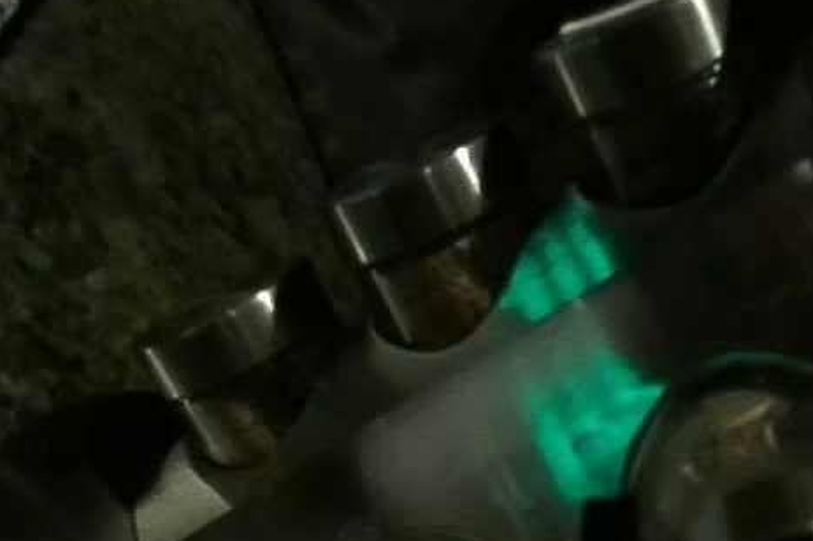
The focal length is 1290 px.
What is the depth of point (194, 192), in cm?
43.7
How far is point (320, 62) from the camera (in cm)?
56.4
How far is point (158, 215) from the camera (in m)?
0.413
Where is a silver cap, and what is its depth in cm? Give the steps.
Pixel: (648, 41)
Opposite edges: (546, 84), (729, 12)
Size in the image = √((729 - 546)² + (84 - 12)²) = 197 px
True size ≈ 3.7 cm
Depth = focal length × true size / size in the image = 1290 × 3.7 / 197 = 24.2 cm
